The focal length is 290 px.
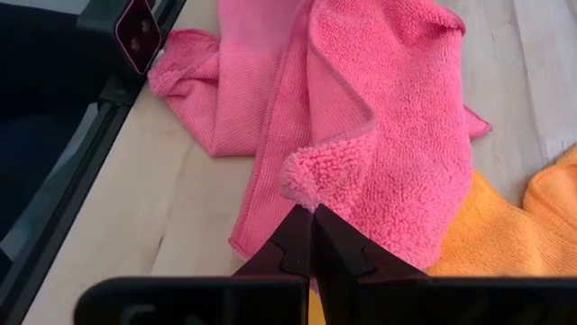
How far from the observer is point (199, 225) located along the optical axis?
18.9 centimetres

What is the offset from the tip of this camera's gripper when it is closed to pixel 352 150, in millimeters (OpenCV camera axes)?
(18, -24, 15)

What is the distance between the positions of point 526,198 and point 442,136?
10.3cm

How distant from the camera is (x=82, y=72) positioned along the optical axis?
1.646ft

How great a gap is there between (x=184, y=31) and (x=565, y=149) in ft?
1.106

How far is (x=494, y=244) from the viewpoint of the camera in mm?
188

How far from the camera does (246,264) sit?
0.063m

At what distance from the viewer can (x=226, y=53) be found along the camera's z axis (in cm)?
21.7

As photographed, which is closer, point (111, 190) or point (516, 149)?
point (111, 190)

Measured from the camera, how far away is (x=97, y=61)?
204 mm

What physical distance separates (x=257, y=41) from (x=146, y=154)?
0.404 ft

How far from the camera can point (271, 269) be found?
0.060m

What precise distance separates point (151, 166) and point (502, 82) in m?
0.316

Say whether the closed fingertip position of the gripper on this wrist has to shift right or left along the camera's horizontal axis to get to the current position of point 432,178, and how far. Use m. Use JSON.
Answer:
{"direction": "right", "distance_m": 0.071}

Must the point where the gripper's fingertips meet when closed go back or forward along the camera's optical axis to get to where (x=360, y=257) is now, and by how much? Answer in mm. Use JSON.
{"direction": "back", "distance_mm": 43}

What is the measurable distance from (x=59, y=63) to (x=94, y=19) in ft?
1.354

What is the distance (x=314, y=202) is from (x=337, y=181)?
0.021 metres

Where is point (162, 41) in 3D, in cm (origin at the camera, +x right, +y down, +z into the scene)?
(-10.2, -10.2, 24.2)

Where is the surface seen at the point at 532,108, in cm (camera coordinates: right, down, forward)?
(22.6, -5.1, 26.6)

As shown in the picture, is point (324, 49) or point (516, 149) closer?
point (324, 49)

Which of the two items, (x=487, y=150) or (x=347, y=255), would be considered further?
(x=487, y=150)

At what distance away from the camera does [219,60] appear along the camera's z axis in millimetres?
214

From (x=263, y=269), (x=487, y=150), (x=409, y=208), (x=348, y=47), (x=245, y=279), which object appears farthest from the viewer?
(x=487, y=150)

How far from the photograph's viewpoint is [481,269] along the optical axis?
17.8cm

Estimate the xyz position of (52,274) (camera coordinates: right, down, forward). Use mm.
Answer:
(-134, 64, 167)

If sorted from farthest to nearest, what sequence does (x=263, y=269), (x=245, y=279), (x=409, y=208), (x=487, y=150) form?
1. (x=487, y=150)
2. (x=409, y=208)
3. (x=263, y=269)
4. (x=245, y=279)

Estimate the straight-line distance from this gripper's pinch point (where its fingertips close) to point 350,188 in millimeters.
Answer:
25
